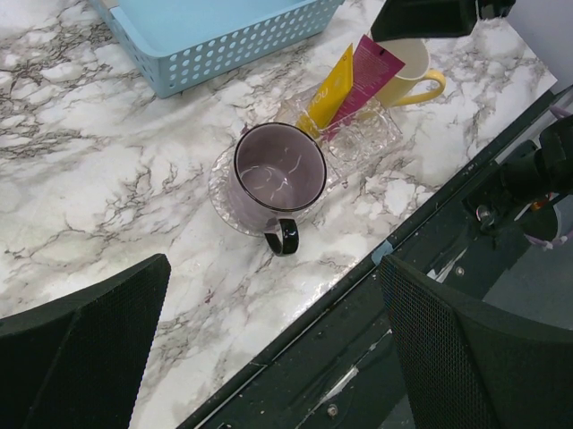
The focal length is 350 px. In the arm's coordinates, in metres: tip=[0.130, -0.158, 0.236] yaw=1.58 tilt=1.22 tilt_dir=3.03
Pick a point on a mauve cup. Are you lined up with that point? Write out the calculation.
Mauve cup: pixel (277, 174)
Spot straight below the gripper: (216, 307)
Gap right in the image ≈ 0.058 m
Gap up in the image ≈ 0.146 m
Image right, in the arm's axes = (cos(yaw), sin(yaw)) = (cos(1.58), sin(1.58)) = (-0.009, 1.000)
Image up, in the arm's axes = (-sin(yaw), cos(yaw)) = (-1.000, -0.009)
Move = gap right × image right + gap up × image up = 0.058 × (-0.009, 1.000) + 0.146 × (-1.000, -0.009) = (-0.147, 0.057) m
Goal = tip + move = (0.130, -0.158) + (-0.147, 0.057) = (-0.017, -0.101) m
Distance to move = √((-0.147)² + 0.057²) = 0.158 m
Lined up (within 0.02 m)? 0.158 ≥ 0.02, so no
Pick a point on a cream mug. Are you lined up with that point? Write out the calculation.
Cream mug: pixel (410, 51)
Spot straight below the gripper: (216, 307)
Gap right in the image ≈ 0.200 m
Gap up in the image ≈ 0.293 m
Image right, in the arm's axes = (cos(yaw), sin(yaw)) = (cos(1.58), sin(1.58)) = (-0.009, 1.000)
Image up, in the arm's axes = (-sin(yaw), cos(yaw)) = (-1.000, -0.009)
Move = gap right × image right + gap up × image up = 0.200 × (-0.009, 1.000) + 0.293 × (-1.000, -0.009) = (-0.295, 0.197) m
Goal = tip + move = (0.130, -0.158) + (-0.295, 0.197) = (-0.165, 0.039) m
Distance to move = √((-0.295)² + 0.197²) = 0.355 m
Lined up (within 0.02 m)? 0.355 ≥ 0.02, so no
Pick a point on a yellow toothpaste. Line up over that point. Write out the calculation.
Yellow toothpaste: pixel (335, 88)
Spot straight below the gripper: (216, 307)
Gap right in the image ≈ 0.080 m
Gap up in the image ≈ 0.181 m
Image right, in the arm's axes = (cos(yaw), sin(yaw)) = (cos(1.58), sin(1.58)) = (-0.009, 1.000)
Image up, in the arm's axes = (-sin(yaw), cos(yaw)) = (-1.000, -0.009)
Move = gap right × image right + gap up × image up = 0.080 × (-0.009, 1.000) + 0.181 × (-1.000, -0.009) = (-0.182, 0.078) m
Goal = tip + move = (0.130, -0.158) + (-0.182, 0.078) = (-0.052, -0.080) m
Distance to move = √((-0.182)² + 0.078²) = 0.198 m
Already lined up (within 0.02 m)? 0.198 ≥ 0.02, so no
